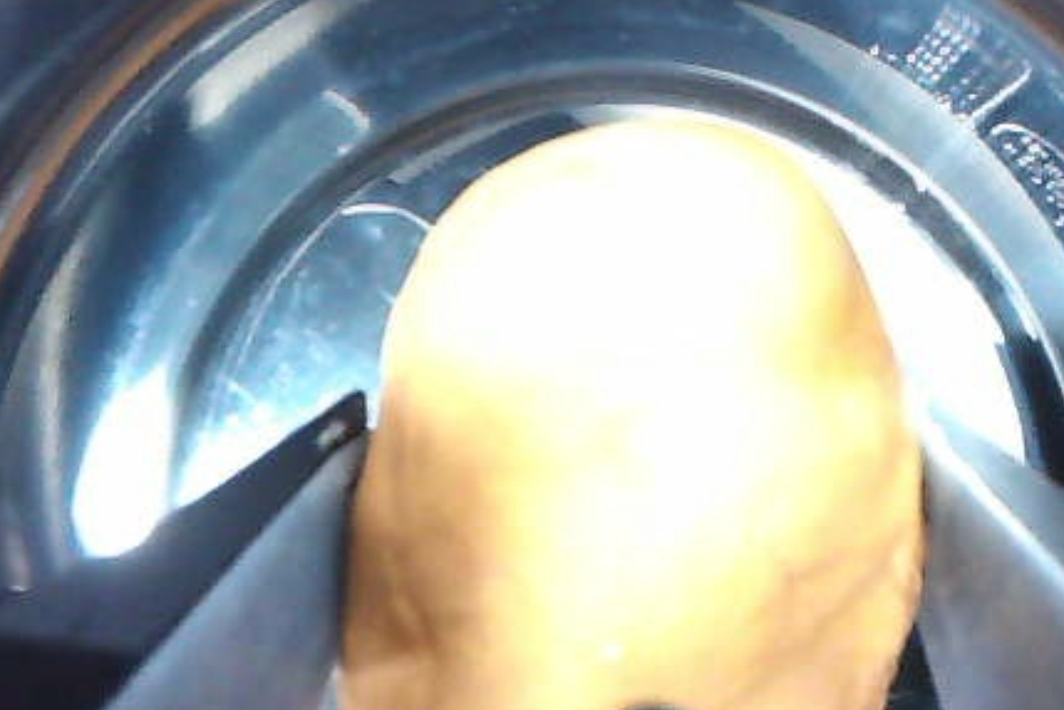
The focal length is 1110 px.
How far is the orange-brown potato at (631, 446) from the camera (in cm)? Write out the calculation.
True size ≈ 5.5 cm
Endpoints: (631, 122), (631, 708)
Apparent size = 708 - 122 = 586 px
Distance from the camera = focal length * true size / apparent size = 1110 * 5.5 / 586 = 10.4 cm
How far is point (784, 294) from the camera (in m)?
0.105
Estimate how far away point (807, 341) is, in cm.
10.5
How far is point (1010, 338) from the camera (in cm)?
17.0
